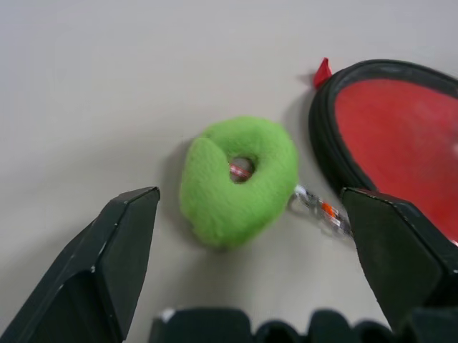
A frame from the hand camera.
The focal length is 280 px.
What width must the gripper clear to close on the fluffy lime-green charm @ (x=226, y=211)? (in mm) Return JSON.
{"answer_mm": 58}
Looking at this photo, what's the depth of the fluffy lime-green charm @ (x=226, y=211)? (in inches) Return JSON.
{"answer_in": 4.8}
